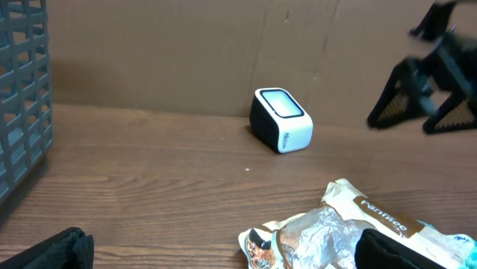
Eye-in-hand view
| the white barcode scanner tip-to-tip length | 15 cm |
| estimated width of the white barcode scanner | 10 cm |
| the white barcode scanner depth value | 49 cm |
